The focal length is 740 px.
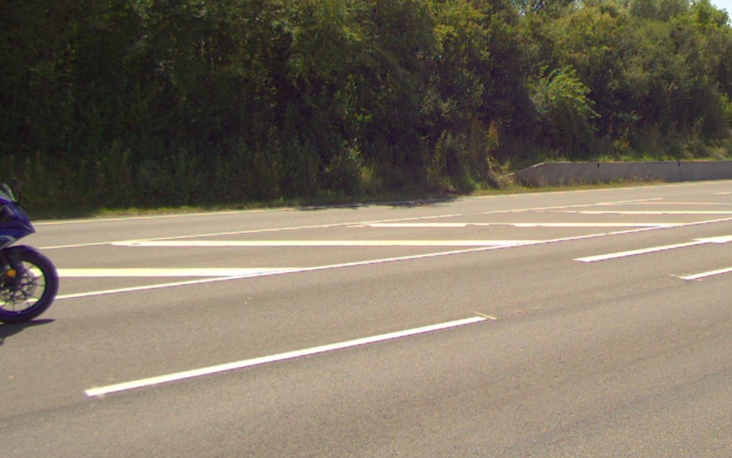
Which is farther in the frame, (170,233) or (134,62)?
(134,62)

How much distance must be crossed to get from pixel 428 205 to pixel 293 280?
8562mm

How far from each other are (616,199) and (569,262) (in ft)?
30.8

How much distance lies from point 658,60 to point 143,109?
79.8 feet

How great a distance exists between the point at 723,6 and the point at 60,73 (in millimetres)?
43223

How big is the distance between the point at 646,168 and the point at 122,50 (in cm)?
1943

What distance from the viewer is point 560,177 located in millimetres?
25810

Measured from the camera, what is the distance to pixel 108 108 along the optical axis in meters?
19.7

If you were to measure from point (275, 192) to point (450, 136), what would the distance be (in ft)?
23.4

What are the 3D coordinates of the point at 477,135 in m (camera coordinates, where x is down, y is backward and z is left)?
(-3.19, -26.27, -3.99)

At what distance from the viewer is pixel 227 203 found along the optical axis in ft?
57.6

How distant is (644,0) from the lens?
52371mm

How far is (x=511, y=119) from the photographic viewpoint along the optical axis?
2685 centimetres

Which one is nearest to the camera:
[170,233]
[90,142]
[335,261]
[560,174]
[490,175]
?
[335,261]

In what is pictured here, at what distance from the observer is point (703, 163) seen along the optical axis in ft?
101

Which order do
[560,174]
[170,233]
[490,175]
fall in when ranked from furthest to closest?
[560,174]
[490,175]
[170,233]

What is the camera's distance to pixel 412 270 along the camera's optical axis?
8521mm

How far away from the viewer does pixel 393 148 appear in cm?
2324

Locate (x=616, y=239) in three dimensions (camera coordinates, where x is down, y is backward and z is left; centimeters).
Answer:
(17, -1065, -370)

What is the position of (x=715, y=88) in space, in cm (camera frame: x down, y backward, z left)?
(-693, -3600, -1816)

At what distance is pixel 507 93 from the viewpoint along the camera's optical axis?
26899mm

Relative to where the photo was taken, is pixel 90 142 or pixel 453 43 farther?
pixel 453 43

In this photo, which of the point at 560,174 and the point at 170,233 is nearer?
the point at 170,233
